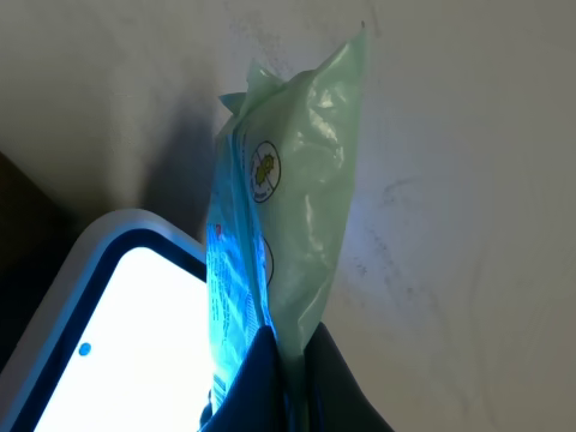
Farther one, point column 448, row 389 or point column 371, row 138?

point column 448, row 389

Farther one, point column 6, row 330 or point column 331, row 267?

point column 6, row 330

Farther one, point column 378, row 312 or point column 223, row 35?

point column 378, row 312

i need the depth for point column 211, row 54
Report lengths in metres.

about 0.159 m

